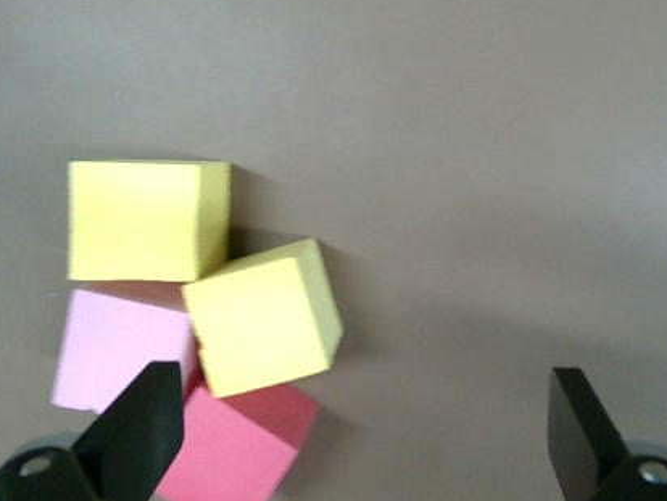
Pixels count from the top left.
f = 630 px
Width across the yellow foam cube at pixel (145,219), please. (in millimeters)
81
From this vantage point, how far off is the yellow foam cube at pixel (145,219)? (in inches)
12.2
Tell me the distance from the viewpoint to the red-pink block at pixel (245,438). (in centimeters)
31.3
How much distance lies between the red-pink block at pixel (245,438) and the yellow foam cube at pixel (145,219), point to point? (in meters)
0.121
